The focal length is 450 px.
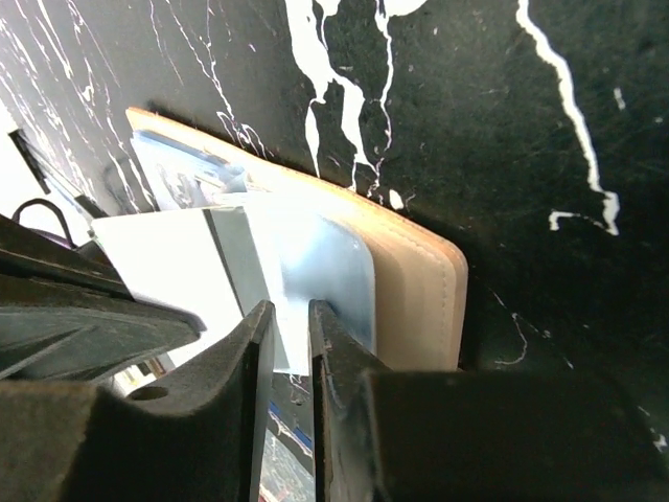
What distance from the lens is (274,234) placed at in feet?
0.454

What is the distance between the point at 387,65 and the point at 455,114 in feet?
0.052

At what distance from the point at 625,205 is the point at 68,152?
0.408m

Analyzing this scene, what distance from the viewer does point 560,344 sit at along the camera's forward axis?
0.289ft

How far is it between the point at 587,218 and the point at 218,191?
0.107 m

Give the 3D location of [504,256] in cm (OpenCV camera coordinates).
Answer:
(3.2, 0.1, 8.7)

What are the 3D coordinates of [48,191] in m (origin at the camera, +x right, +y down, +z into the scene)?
(-0.417, -0.086, 0.638)

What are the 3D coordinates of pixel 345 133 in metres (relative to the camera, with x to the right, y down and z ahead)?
(0.002, -0.026, 0.101)

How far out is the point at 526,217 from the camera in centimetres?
7.9

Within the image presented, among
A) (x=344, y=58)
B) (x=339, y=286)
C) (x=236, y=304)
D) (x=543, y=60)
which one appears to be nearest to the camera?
(x=543, y=60)

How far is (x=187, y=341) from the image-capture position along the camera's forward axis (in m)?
0.167

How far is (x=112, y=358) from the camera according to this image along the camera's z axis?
16.3cm

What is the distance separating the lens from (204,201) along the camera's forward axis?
0.155 metres

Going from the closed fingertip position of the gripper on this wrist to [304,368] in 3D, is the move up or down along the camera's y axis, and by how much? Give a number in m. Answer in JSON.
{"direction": "down", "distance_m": 0.027}

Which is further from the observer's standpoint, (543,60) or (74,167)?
(74,167)

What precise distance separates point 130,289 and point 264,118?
0.078 metres

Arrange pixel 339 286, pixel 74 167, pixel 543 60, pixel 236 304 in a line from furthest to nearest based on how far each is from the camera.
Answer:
pixel 74 167
pixel 236 304
pixel 339 286
pixel 543 60

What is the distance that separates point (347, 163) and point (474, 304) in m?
0.043

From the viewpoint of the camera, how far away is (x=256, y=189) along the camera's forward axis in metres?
0.134

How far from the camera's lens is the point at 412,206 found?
98 mm

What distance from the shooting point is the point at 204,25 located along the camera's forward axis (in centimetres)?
11.9

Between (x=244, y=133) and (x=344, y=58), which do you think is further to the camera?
(x=244, y=133)

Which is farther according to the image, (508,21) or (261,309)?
(261,309)

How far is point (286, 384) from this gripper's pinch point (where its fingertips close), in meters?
0.119

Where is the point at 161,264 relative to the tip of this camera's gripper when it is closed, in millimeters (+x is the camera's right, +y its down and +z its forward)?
(-44, -15, 2)

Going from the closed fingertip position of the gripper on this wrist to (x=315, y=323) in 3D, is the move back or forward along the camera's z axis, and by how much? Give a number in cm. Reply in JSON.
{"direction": "back", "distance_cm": 3.1}

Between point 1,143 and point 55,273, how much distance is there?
55.9 cm
